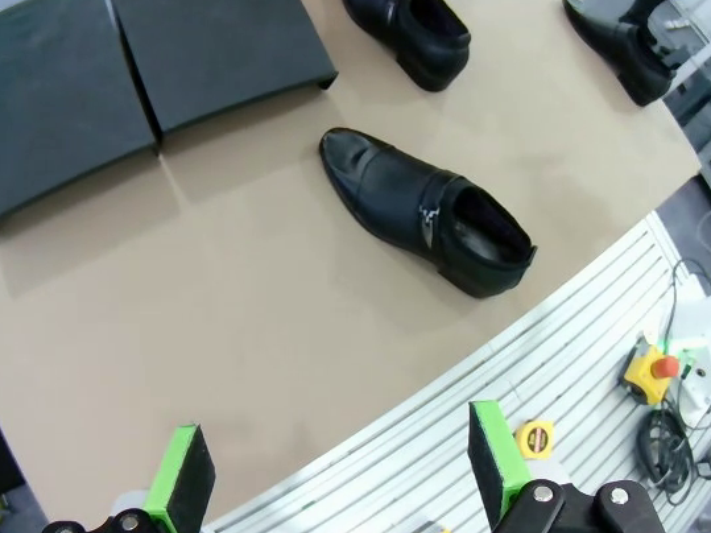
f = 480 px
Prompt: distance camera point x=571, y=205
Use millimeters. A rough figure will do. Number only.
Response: 644

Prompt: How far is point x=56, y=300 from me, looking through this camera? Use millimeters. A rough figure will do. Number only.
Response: 439

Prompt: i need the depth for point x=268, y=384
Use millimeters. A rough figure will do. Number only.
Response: 473

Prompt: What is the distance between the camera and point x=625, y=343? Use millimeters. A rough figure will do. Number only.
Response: 769

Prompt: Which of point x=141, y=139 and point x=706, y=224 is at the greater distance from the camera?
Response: point x=706, y=224

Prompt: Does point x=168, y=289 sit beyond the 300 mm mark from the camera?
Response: yes

